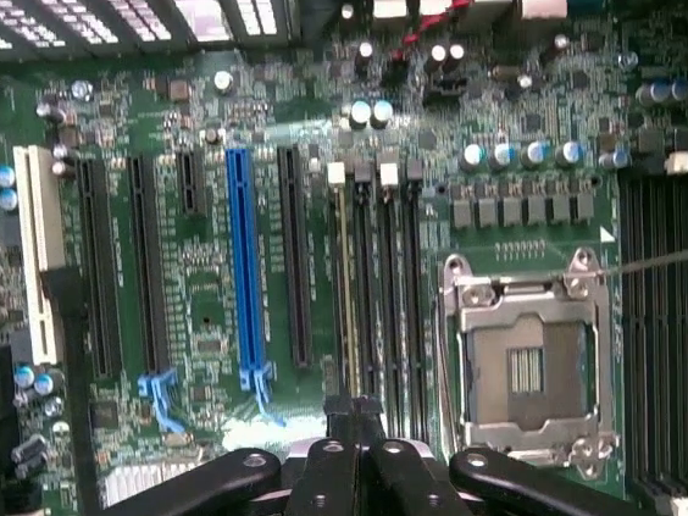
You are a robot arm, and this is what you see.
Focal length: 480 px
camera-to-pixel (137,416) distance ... 21 cm.
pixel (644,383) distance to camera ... 21 cm.
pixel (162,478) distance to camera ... 20 cm.
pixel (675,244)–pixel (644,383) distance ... 6 cm.
